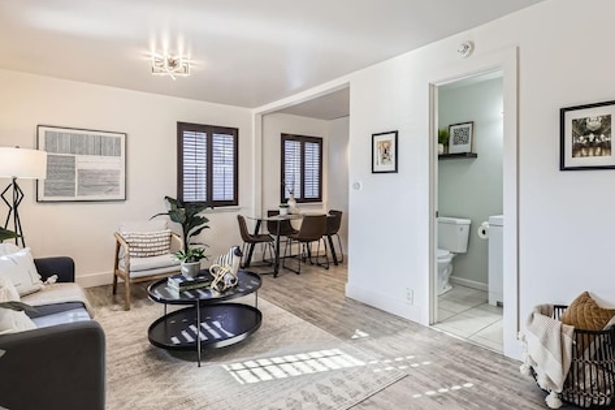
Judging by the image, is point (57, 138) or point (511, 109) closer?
point (511, 109)

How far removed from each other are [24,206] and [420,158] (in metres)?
4.21

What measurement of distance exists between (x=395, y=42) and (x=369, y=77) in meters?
0.64

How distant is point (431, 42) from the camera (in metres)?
2.88

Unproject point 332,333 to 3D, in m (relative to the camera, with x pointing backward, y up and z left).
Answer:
(-3.00, -1.05, -0.21)

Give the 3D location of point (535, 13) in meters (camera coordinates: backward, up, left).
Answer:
(-2.23, 1.27, -1.51)

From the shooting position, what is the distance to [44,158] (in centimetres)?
345

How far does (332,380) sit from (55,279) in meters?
2.29

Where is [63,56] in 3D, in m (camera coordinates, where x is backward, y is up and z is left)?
(-3.45, 1.37, 2.24)

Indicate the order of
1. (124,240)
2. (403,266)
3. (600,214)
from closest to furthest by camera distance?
(600,214)
(403,266)
(124,240)

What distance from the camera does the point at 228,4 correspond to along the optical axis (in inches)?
93.3

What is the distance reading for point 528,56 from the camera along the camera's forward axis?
2288mm

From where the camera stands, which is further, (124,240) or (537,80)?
(124,240)

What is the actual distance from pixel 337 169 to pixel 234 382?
4626 mm

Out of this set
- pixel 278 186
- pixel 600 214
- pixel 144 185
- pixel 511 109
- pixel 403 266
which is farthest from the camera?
pixel 278 186

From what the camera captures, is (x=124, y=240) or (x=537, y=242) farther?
(x=124, y=240)

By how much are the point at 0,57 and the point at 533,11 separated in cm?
455

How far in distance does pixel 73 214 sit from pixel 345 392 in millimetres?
3815

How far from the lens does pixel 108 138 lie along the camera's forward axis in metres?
4.55

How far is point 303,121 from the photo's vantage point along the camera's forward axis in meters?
6.32

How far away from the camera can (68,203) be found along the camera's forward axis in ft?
14.3

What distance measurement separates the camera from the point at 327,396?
2.12 m

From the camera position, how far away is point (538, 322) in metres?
1.96
